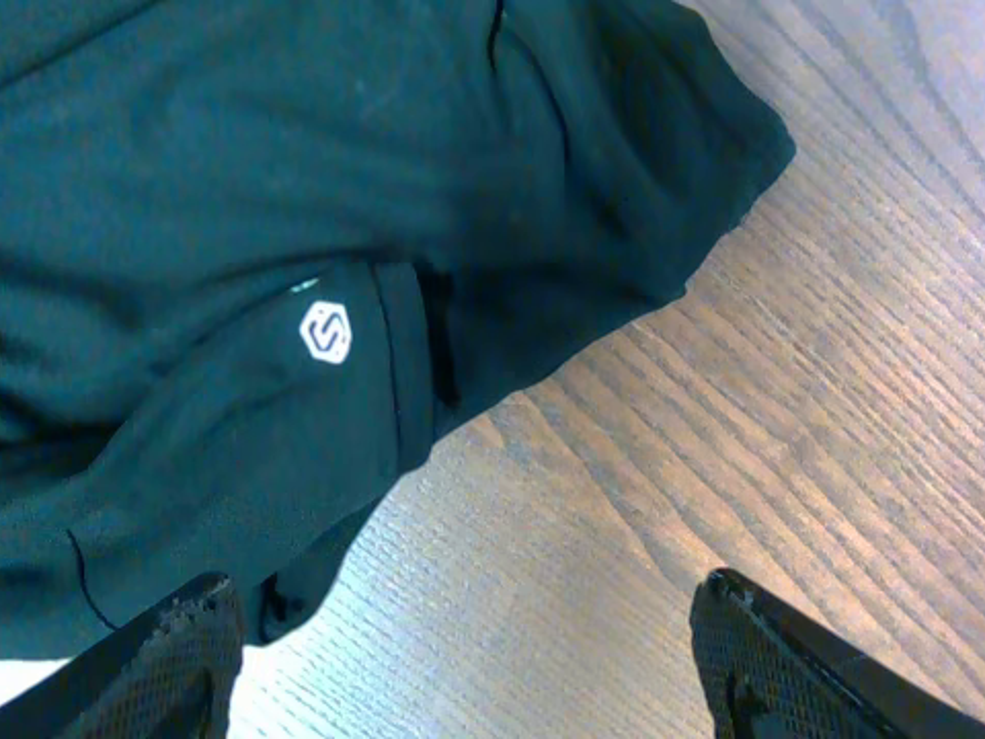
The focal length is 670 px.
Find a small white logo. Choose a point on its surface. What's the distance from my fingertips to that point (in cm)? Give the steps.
Where the fingertips would meet: at (465, 606), depth ≈ 9.5 cm
Small white logo: at (327, 329), depth ≈ 20.8 cm
Forward = object depth - fingertip depth = 20.8 - 9.5 = 11.3 cm
Right of the fingertips ≈ -4.4 cm
Down from the fingertips ≈ -4.6 cm
Total distance = sqrt(forward^2 + right^2 + down^2) = sqrt(11.3^2 + (-4.4)^2 + (-4.6)^2) = 13.0 cm
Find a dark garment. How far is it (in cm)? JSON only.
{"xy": [126, 177], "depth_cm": 23.0}
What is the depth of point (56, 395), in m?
0.220
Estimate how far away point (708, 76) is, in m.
0.249
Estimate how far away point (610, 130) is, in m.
0.239
